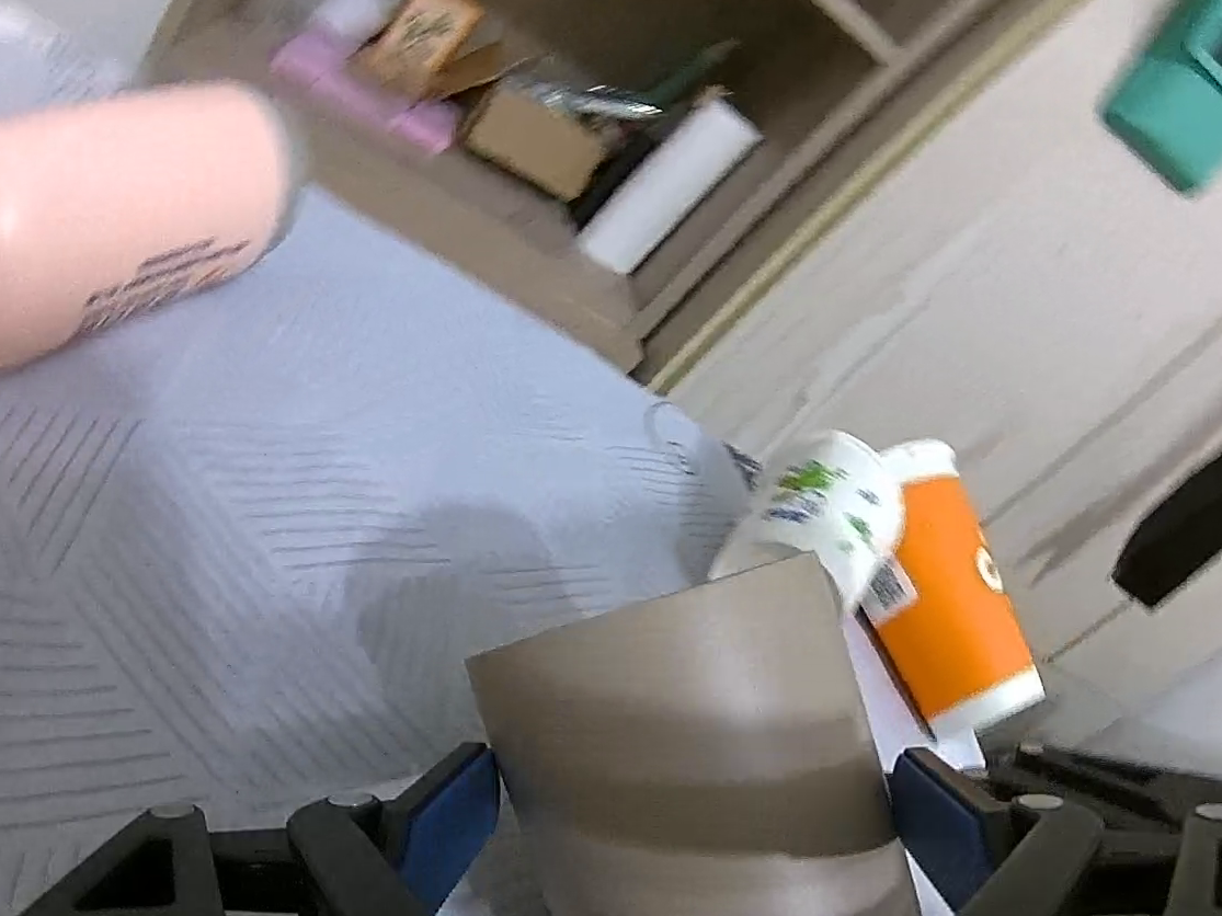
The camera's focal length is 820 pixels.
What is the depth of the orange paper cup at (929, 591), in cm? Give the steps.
True span ≈ 6.7 cm
Edges: (868, 615), (995, 566)
Span in pixels = √((995 − 868)² + (615 − 566)²) = 136 px
Depth = focal length × true span / span in pixels = 820 × 6.7 / 136 = 40.4 cm
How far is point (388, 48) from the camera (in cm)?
60.0
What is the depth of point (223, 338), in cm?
21.0
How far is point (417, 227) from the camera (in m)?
0.556
